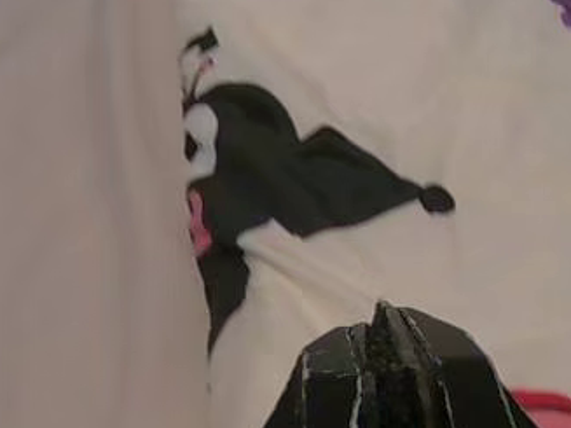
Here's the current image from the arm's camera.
additional distance the spot at pixel (133, 117) beyond the spot at pixel (426, 421): 395 mm.
distance camera to the spot at pixel (137, 222): 411 mm.
depth order the spot at pixel (437, 182) vs the spot at pixel (123, 4) - farther: The spot at pixel (123, 4).
